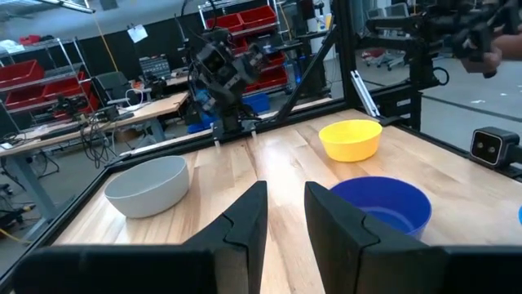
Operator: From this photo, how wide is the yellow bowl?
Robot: About 0.104 metres
